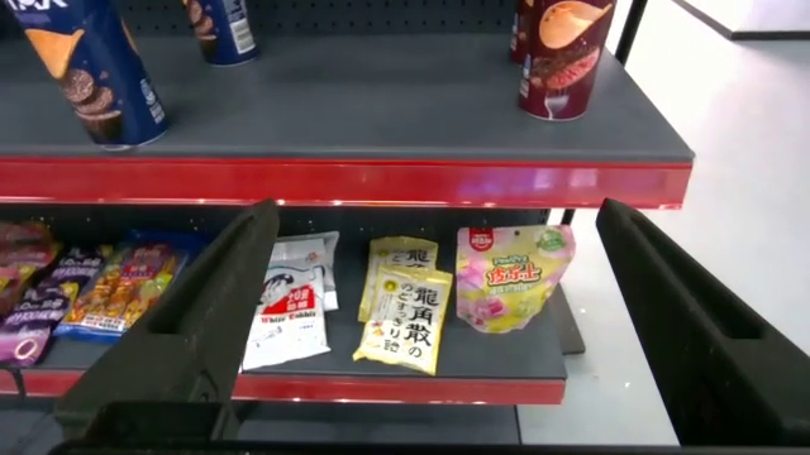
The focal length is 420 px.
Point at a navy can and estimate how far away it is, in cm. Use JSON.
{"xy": [77, 33], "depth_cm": 29.8}
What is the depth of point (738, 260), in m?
1.630
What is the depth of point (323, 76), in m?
0.474
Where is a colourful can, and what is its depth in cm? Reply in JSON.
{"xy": [570, 25], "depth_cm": 33.6}
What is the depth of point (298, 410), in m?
1.028
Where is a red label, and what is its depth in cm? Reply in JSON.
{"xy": [482, 238], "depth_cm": 60.9}
